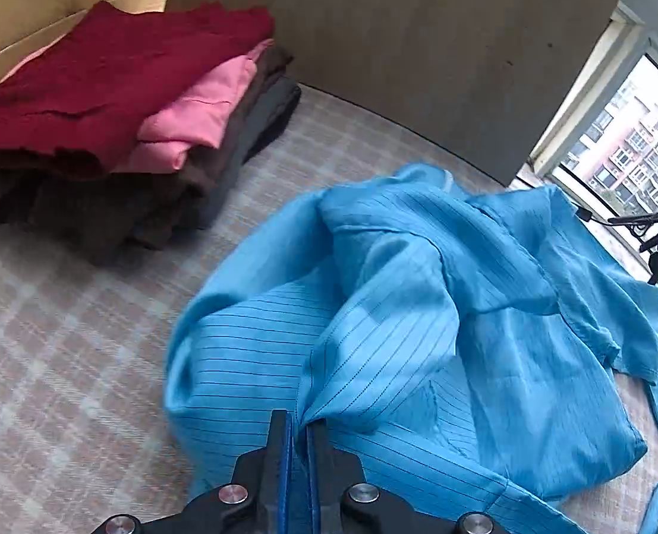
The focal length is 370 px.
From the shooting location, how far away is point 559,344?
0.935 feet

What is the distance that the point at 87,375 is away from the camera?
6.89 inches

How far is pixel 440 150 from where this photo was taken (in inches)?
17.34

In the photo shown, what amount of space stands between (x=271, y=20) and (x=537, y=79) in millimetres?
311

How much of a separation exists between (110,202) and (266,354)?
5.94 inches

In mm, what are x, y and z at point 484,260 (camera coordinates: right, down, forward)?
(88, -6, 196)

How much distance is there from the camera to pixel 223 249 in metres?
0.254

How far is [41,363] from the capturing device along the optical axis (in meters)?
0.168

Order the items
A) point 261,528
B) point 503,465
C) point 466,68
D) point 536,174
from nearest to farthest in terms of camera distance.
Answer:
point 261,528, point 503,465, point 466,68, point 536,174

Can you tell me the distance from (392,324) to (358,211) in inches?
2.87

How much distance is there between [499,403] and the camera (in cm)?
23.2

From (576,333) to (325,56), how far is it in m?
0.430

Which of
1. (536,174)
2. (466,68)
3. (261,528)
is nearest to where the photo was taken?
(261,528)

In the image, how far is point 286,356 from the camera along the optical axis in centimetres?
16.0

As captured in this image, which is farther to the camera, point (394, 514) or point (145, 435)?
point (145, 435)

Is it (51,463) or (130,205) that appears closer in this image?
(51,463)

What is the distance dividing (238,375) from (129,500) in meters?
0.100

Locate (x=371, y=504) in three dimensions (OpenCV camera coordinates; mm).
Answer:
(10, 49, 65)

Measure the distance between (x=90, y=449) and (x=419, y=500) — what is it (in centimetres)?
17.3

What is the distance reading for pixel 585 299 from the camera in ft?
1.093

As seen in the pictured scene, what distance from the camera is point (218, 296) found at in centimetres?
17.7

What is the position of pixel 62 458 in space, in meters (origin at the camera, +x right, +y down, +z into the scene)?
(-0.148, 0.101, 0.142)

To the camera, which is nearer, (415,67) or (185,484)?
(185,484)
